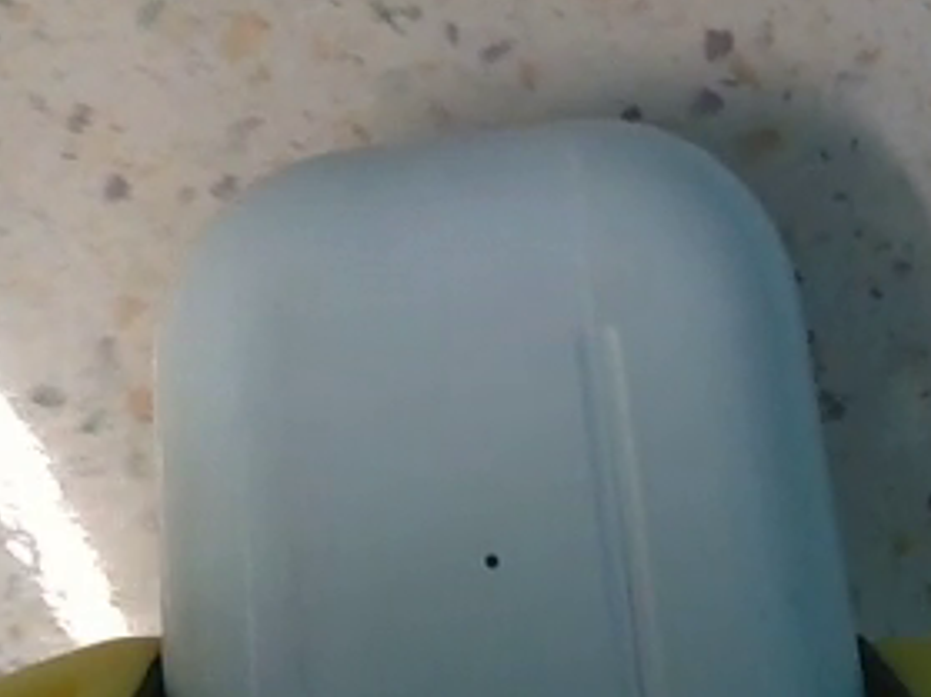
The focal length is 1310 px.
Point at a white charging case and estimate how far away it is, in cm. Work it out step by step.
Position in the image: (512, 645)
Endpoints: (164, 597), (840, 556)
Size in the image = √((840 - 164)² + (597 - 556)²) = 677 px
True size ≈ 4.2 cm
Depth = focal length · true size / size in the image = 1310 · 4.2 / 677 = 8.1 cm
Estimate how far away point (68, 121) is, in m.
0.112
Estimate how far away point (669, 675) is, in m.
0.074
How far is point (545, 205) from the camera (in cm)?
8.4
